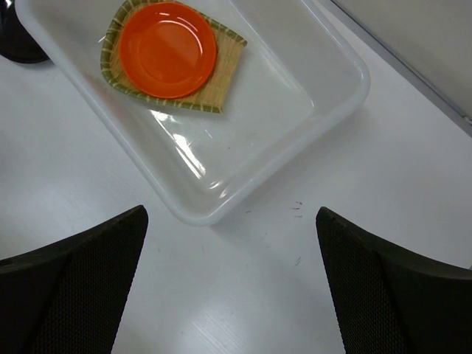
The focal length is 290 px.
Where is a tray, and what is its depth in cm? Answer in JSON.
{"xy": [259, 105], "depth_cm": 48.8}
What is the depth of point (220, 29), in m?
0.461
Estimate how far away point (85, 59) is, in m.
0.460
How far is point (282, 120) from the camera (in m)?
0.489
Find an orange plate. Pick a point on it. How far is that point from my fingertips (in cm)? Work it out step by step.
Where the fingertips would meet: at (231, 212), depth ≈ 14.9 cm
Orange plate: at (167, 50), depth ≈ 45.7 cm
Forward = object depth − fingertip depth = 45.7 − 14.9 = 30.8 cm
Right of the fingertips ≈ -11.3 cm
Down from the fingertips ≈ -21.7 cm
Straight-line distance = √(forward² + right² + down²) = √(30.8² + (-11.3)² + (-21.7)²) = 39.3 cm
